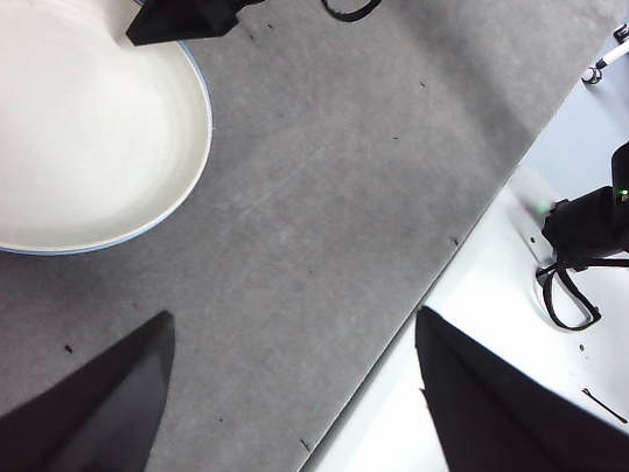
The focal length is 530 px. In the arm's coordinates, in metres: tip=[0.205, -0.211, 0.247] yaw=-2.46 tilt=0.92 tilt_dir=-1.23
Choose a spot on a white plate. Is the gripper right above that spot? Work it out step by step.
White plate: at (44, 104)
Where the gripper would land: (143, 417)
Offset right in the picture ≈ -0.087 m
Offset up in the picture ≈ 0.169 m
Picture right, in the arm's axes = (cos(yaw), sin(yaw)) = (cos(-2.46), sin(-2.46)) = (-0.777, -0.630)
Picture up, in the arm's axes = (-sin(yaw), cos(yaw)) = (0.630, -0.777)
Move = offset right · picture right + offset up · picture up = -0.087 · (-0.777, -0.630) + 0.169 · (0.630, -0.777) = (0.174, -0.077) m
Goal = tip + move = (0.205, -0.211) + (0.174, -0.077) = (0.379, -0.288) m
Length of the move = √(0.174² + (-0.077)²) = 0.190 m
Lined up (within 0.02 m)? 0.190 ≥ 0.02, so no
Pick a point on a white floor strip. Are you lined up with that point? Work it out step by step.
White floor strip: at (498, 303)
Where the gripper would land: (143, 417)
Offset right in the picture ≈ 0.291 m
Offset up in the picture ≈ 0.104 m
Picture right, in the arm's axes = (cos(yaw), sin(yaw)) = (cos(-2.46), sin(-2.46)) = (-0.777, -0.630)
Picture up, in the arm's axes = (-sin(yaw), cos(yaw)) = (0.630, -0.777)
Move = offset right · picture right + offset up · picture up = 0.291 · (-0.777, -0.630) + 0.104 · (0.630, -0.777) = (-0.161, -0.264) m
Goal = tip + move = (0.205, -0.211) + (-0.161, -0.264) = (0.044, -0.475) m
Length of the move = √((-0.161)² + (-0.264)²) = 0.309 m
Lined up (within 0.02 m)? 0.309 ≥ 0.02, so no
